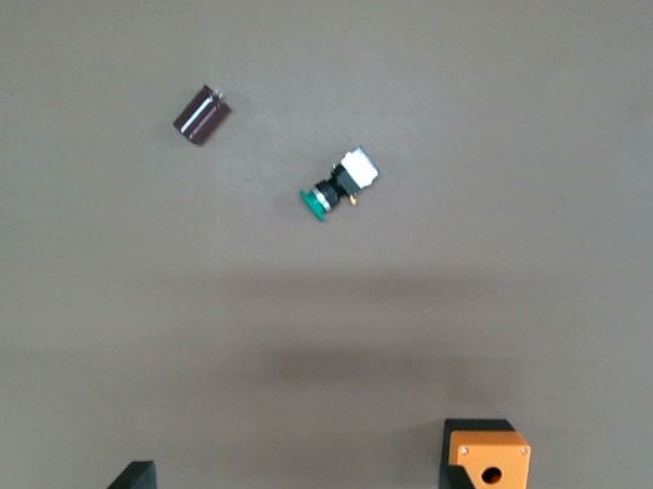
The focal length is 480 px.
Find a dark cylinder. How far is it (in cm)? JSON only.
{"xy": [201, 114], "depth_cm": 46.6}
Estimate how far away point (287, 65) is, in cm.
47.9
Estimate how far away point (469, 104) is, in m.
0.489
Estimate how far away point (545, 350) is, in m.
0.547
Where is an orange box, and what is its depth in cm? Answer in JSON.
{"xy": [492, 463], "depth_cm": 51.4}
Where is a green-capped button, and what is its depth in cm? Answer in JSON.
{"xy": [338, 188], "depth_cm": 48.5}
